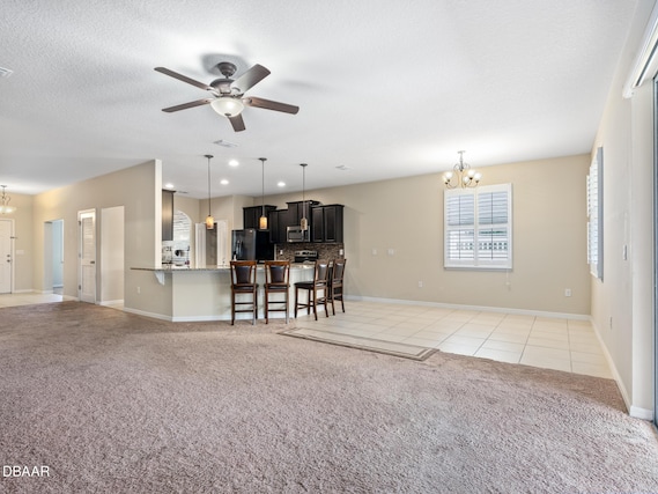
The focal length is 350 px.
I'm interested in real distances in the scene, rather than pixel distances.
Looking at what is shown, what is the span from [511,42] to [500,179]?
3.96m

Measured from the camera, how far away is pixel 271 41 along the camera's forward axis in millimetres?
2532

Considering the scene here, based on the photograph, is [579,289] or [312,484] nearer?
[312,484]

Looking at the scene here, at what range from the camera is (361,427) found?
86.9 inches

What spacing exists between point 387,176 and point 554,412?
538 centimetres

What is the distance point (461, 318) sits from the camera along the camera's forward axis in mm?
5615

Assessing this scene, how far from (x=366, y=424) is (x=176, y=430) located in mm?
1180

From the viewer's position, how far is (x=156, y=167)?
5.84 m

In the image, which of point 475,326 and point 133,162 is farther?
point 133,162

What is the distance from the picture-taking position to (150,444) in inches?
78.6

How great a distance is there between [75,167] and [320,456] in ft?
22.3

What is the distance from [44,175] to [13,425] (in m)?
6.44

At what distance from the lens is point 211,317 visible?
5586 mm

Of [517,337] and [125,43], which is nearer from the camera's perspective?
[125,43]

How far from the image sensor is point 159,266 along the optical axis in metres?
5.72

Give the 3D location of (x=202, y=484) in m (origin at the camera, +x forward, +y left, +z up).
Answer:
(1.66, 0.60, -1.12)

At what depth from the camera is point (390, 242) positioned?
292 inches

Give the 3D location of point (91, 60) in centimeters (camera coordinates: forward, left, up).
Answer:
(277, 188, 147)

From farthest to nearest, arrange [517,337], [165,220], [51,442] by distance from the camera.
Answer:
[165,220], [517,337], [51,442]

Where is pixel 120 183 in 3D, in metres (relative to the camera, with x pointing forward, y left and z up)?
(6.55, 3.89, 1.19)

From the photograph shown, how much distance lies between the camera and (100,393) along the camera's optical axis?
2.71 m

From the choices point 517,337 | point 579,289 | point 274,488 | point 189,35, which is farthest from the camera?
point 579,289

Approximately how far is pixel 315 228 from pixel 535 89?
5.54 metres
